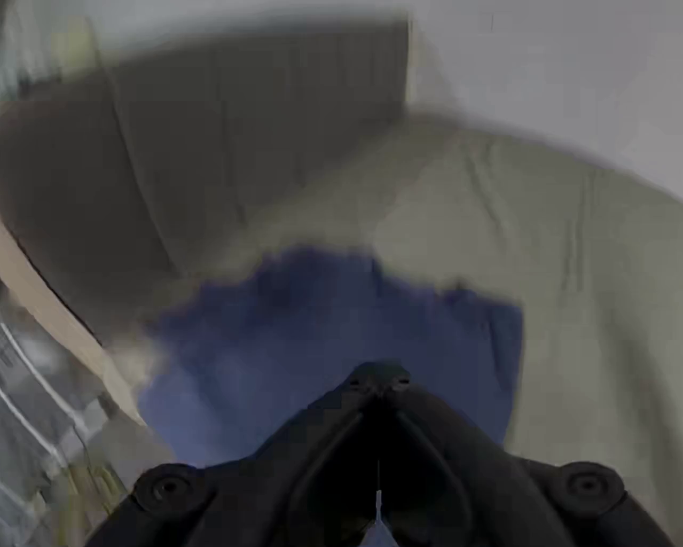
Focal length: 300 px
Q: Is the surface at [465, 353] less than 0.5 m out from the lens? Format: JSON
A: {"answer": true}
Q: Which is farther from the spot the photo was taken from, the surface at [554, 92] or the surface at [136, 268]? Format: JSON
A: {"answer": "surface at [554, 92]"}
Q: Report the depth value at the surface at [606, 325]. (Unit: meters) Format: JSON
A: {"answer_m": 0.332}
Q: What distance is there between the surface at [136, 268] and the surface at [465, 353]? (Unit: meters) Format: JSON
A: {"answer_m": 0.445}
